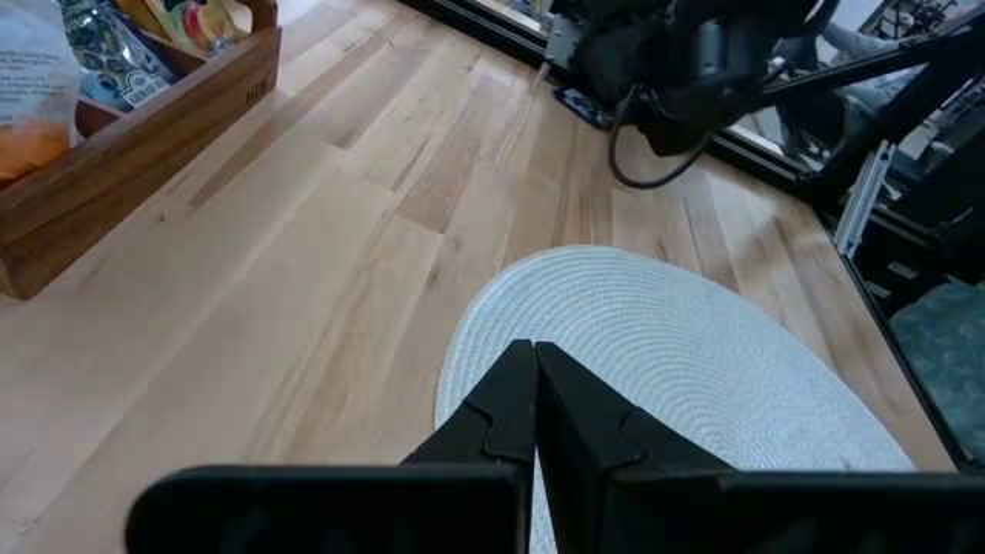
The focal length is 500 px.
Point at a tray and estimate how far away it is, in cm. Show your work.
Pixel: (125, 139)
Edges: (103, 106), (167, 180)
Size in pixels = √((167 - 103)² + (180 - 106)²) = 98 px
Real size ≈ 4.9 cm
Depth = focal length × real size / size in pixels = 500 × 4.9 / 98 = 25.0 cm
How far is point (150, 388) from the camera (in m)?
0.207
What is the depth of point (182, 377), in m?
0.215
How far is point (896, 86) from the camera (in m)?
0.582
